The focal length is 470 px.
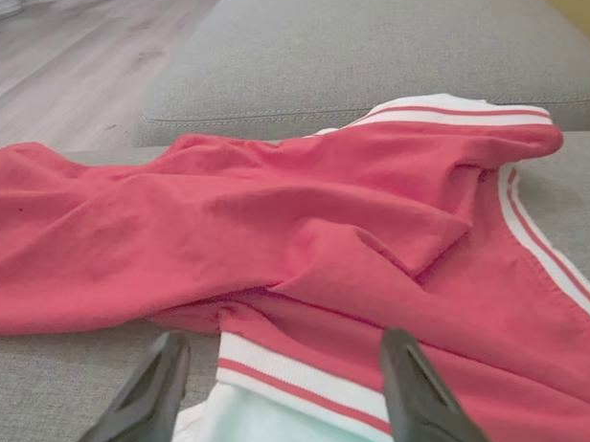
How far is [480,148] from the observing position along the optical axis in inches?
9.48

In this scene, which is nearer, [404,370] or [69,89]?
[404,370]

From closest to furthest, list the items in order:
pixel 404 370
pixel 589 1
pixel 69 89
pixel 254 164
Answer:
1. pixel 404 370
2. pixel 254 164
3. pixel 589 1
4. pixel 69 89

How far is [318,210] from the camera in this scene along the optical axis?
207 mm

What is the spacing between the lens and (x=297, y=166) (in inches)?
10.77

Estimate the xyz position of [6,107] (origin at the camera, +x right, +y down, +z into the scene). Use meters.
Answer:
(-0.987, -0.387, 1.650)

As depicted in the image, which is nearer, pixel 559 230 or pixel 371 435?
pixel 371 435

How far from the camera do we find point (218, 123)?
527 millimetres

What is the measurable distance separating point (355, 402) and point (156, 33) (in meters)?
2.346

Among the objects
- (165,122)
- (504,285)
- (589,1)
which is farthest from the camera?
(589,1)

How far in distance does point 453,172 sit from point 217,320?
13.6cm

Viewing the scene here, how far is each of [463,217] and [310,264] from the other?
0.284 feet

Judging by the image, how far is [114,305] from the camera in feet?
0.601

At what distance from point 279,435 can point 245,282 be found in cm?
5.8

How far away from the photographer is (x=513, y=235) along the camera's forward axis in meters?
0.223

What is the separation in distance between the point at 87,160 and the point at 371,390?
0.295 meters

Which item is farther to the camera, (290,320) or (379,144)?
(379,144)

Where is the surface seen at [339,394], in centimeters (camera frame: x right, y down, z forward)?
(1.5, 5.8, 15.1)

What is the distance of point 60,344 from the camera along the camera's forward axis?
7.54 inches

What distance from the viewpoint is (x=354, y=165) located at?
26.1cm

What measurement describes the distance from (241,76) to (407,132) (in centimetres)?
34.1

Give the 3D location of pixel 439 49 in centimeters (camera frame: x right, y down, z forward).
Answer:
(15.4, -18.1, 54.8)

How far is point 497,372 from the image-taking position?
147 millimetres
